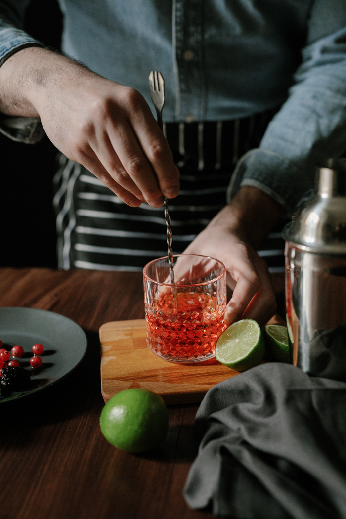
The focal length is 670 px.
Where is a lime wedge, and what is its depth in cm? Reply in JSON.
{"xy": [240, 345], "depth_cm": 63.2}
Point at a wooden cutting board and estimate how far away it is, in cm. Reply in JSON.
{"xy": [150, 367], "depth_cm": 65.4}
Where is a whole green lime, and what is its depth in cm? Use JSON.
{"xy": [135, 420], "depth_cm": 53.0}
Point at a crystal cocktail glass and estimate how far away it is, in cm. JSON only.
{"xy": [185, 307], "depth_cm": 70.1}
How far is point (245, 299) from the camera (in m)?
0.673
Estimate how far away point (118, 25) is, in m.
0.898
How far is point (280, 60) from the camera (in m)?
0.946
